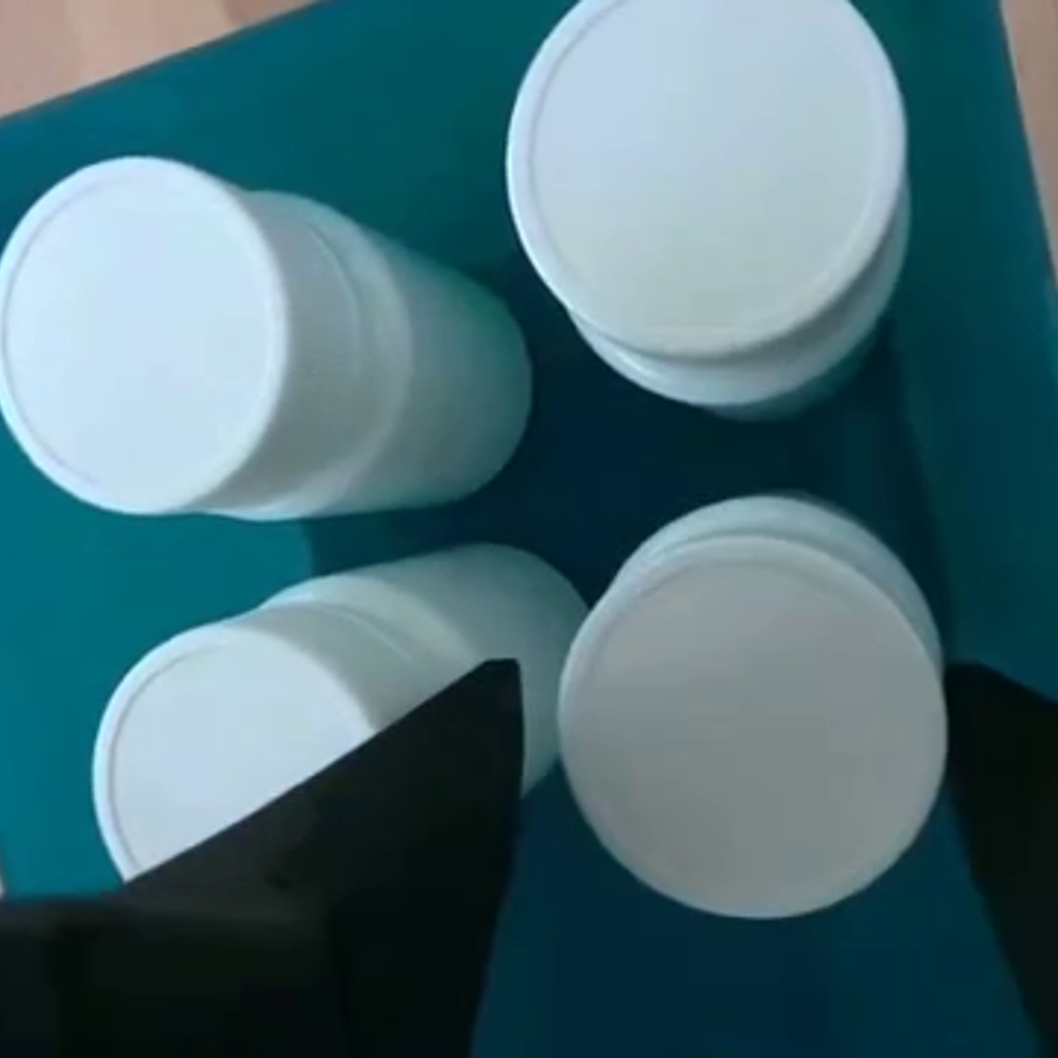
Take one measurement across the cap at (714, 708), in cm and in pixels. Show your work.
Physical size ≈ 3.4 cm
Edge pixels: (559, 708), (944, 708)
Size in the image = 944 - 559 = 385 px
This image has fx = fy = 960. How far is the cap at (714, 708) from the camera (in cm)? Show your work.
Distance = focal length * physical size / size in the image = 960 * 3.4 / 385 = 8.5 cm
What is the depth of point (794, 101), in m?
0.081
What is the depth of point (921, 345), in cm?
14.9
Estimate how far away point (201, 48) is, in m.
0.167
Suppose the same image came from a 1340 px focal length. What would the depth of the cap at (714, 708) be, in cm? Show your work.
Distance = focal length * physical size / size in the image = 1340 * 3.4 / 385 = 11.8 cm
